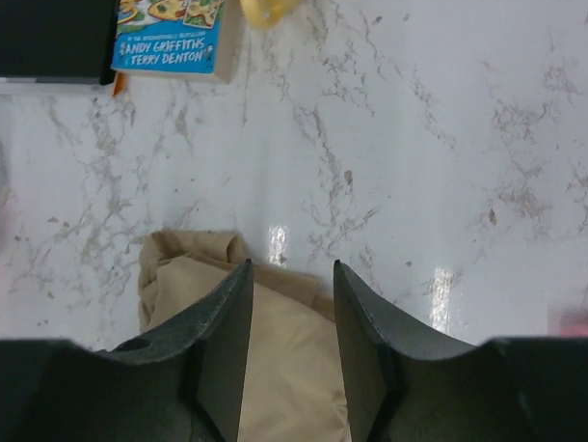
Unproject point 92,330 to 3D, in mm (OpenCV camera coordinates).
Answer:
(-238, 129, 443)

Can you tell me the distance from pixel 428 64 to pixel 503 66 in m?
0.061

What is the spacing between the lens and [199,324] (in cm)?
8.8

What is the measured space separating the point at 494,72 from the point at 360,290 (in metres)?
0.294

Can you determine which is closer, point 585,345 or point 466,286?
point 585,345

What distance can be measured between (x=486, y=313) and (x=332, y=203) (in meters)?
0.166

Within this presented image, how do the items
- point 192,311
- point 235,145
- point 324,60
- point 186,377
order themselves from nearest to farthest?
point 186,377
point 192,311
point 324,60
point 235,145

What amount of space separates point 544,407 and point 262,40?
39.8 cm

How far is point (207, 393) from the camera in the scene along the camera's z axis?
73 millimetres

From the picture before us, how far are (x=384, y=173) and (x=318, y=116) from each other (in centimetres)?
8.3

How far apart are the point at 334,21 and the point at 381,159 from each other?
5.47 inches

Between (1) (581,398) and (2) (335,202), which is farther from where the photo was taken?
(2) (335,202)

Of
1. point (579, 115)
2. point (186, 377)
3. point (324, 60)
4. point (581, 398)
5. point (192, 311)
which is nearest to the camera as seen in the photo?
point (581, 398)

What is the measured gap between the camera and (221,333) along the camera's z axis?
8.7 cm

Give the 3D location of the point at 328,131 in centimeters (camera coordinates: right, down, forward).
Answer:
(3.3, -8.5, 35.8)

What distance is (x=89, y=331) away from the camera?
44.4 centimetres

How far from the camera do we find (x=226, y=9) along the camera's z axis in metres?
0.356

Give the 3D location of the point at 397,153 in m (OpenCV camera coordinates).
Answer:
(0.094, -0.061, 0.341)

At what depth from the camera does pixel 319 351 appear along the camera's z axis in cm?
33.9

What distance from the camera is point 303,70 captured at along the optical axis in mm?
363

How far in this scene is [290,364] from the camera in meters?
0.349

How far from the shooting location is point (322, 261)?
0.363 metres

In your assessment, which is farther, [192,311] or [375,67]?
[375,67]
